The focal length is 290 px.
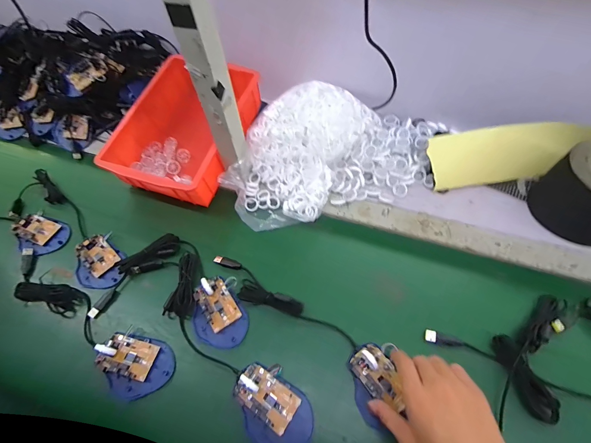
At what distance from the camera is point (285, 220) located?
0.513 meters

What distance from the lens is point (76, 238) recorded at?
0.532 m

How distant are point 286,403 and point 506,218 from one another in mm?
469

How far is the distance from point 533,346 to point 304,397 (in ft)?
0.986

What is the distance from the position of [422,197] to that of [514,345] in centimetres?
26.5

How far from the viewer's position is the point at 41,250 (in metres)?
0.517

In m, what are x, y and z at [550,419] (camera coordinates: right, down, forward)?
(0.299, 0.232, 0.337)

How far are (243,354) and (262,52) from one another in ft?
1.989

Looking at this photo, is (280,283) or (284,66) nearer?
(280,283)

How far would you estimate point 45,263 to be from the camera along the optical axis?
1.659 ft

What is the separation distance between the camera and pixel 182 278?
45.6cm

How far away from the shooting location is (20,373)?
417 mm

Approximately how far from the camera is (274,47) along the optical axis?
636 millimetres

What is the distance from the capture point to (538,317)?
394 mm

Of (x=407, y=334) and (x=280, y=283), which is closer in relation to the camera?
(x=407, y=334)

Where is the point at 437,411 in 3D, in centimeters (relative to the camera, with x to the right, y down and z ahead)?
(13.5, 18.1, 27.3)

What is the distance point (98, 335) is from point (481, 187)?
2.277ft

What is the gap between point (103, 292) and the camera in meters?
0.466

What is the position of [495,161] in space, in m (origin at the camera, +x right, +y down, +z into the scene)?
(0.359, -0.108, 0.516)

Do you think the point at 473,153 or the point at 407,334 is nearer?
the point at 407,334

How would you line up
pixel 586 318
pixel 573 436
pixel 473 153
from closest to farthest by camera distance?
pixel 573 436 < pixel 586 318 < pixel 473 153

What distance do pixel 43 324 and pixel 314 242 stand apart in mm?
444

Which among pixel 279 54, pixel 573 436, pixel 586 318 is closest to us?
pixel 573 436
